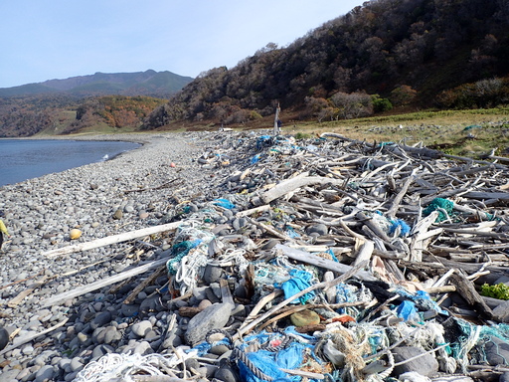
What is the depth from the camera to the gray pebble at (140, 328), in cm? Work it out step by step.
Opposite edges: (134, 334), (149, 321)
Real span across the view ≈ 17.3 cm
Apparent span = √((149 - 134)² + (334 - 321)²) = 20 px
Focal length ≈ 370 px
Depth = focal length · real span / apparent span = 370 · 17.3 / 20 = 320.1 cm
